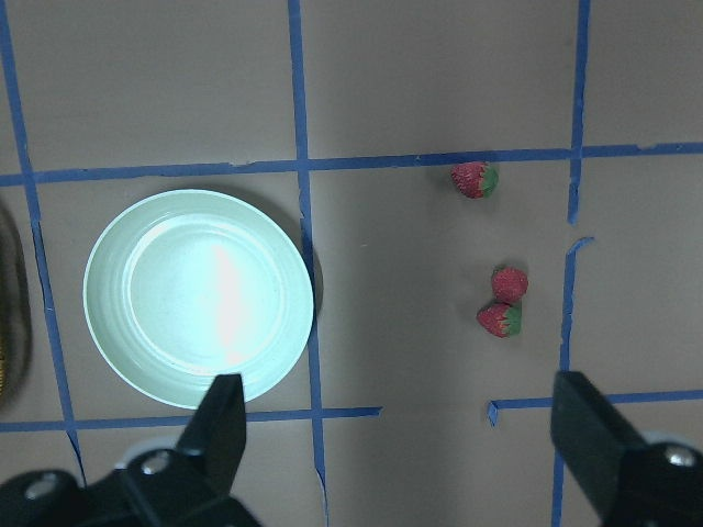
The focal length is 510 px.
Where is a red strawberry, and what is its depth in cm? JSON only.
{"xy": [475, 178], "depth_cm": 41.9}
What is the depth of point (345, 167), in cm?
44.6
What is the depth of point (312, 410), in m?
0.496
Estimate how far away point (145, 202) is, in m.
0.431
